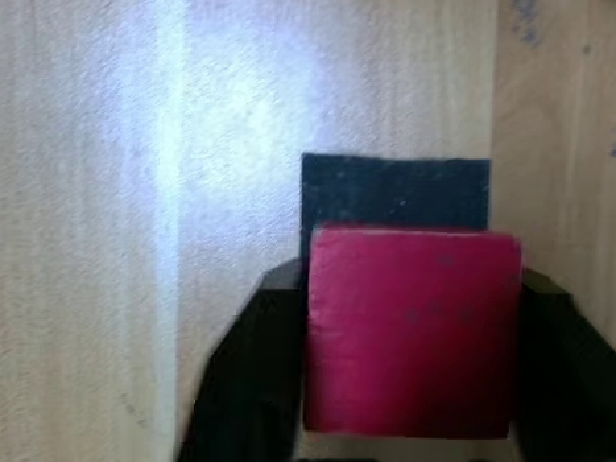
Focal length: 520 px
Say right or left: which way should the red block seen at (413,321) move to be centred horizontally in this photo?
left
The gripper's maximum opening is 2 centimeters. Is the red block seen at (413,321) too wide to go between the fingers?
yes
